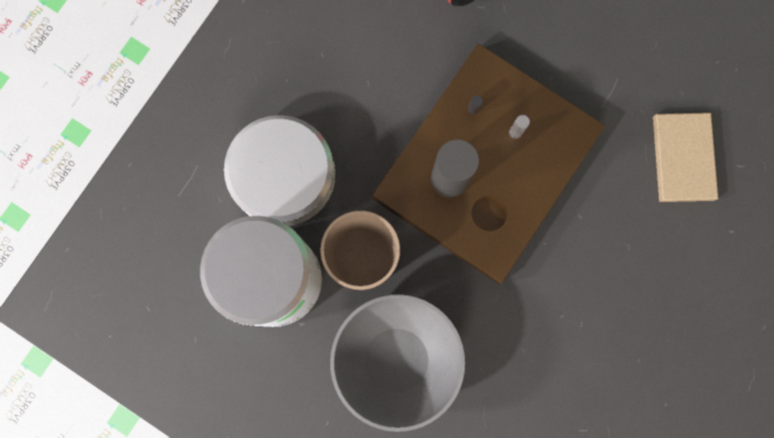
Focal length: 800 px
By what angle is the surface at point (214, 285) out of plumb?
About 90 degrees
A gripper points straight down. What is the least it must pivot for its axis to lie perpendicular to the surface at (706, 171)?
About 0 degrees
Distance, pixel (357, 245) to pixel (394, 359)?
About 96 mm
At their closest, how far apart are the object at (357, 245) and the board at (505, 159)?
About 18 mm
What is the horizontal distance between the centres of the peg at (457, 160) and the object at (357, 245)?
About 93 mm
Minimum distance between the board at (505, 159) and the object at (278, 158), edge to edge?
About 33 mm
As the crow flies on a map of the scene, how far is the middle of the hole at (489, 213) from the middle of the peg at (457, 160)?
About 42 mm
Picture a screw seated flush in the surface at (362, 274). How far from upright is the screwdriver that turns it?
About 0 degrees
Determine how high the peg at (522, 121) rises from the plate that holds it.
About 34 mm
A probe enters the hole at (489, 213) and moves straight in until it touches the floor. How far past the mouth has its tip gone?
About 14 mm
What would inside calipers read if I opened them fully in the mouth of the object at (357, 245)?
About 53 mm
